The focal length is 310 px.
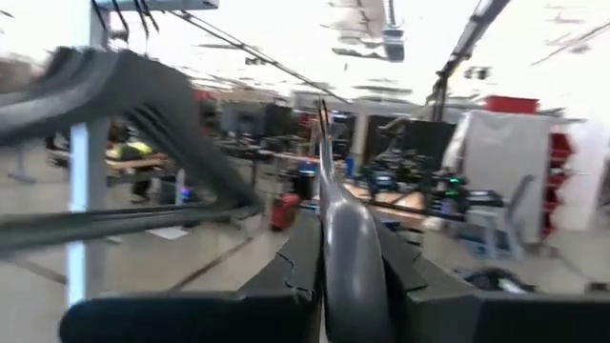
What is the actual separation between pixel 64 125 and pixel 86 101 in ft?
0.08

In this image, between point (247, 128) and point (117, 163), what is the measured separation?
1.42 meters

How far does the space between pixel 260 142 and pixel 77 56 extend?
3.49 meters

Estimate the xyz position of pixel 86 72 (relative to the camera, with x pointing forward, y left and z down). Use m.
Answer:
(0.253, 0.183, -0.084)

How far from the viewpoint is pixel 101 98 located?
250mm

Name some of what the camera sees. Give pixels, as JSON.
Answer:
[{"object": "hanger", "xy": [348, 252]}]

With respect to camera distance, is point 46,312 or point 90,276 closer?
point 90,276

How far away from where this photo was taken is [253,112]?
3.66m

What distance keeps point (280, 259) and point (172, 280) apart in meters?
2.68

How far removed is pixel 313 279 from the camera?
2.49 inches

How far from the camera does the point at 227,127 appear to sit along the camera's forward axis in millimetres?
3662

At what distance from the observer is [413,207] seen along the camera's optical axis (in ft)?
7.09

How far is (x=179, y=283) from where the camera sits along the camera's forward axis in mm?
2369

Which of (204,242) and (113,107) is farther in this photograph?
(204,242)

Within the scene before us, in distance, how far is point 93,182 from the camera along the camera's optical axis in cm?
30.9

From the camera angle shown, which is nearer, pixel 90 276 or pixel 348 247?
pixel 348 247

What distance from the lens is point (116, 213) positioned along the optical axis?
0.30 meters

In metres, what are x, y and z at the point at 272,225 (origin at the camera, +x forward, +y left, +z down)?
(3.702, 0.420, 0.612)
